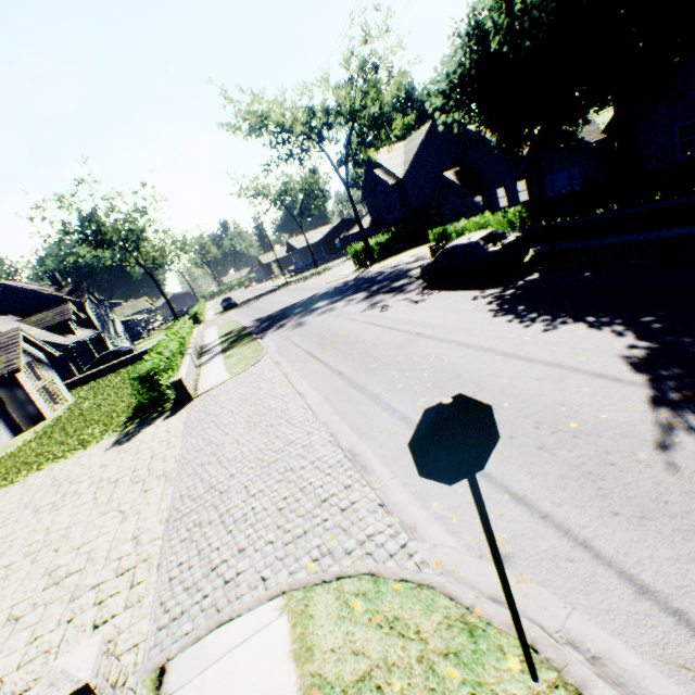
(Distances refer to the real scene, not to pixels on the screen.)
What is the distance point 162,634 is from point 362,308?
13993 mm

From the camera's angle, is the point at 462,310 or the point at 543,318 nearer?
the point at 543,318

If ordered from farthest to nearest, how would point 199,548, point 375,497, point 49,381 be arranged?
point 49,381
point 199,548
point 375,497

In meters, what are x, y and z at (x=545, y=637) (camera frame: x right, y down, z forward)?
(1.52, 2.24, 2.67)

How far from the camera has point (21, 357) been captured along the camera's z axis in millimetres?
19188

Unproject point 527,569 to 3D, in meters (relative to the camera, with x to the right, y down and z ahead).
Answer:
(1.68, 2.08, 3.25)

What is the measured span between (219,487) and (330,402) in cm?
293

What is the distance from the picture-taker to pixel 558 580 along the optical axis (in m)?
3.08

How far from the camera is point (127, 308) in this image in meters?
68.6

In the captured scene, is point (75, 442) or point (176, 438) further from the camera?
point (75, 442)

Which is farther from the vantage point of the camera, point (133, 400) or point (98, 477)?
point (133, 400)

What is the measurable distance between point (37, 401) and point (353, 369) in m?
20.7

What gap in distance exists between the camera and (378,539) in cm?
417

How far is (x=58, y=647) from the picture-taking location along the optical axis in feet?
14.6

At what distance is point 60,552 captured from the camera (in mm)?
6504

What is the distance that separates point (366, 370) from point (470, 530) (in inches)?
222

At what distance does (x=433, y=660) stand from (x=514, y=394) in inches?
162

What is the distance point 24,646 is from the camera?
4664 mm

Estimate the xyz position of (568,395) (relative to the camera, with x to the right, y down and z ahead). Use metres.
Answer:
(3.39, 0.74, 5.33)

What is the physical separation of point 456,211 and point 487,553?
1401 inches

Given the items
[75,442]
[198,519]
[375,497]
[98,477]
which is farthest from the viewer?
[75,442]

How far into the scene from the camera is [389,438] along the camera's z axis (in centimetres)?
601

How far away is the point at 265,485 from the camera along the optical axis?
5949 millimetres
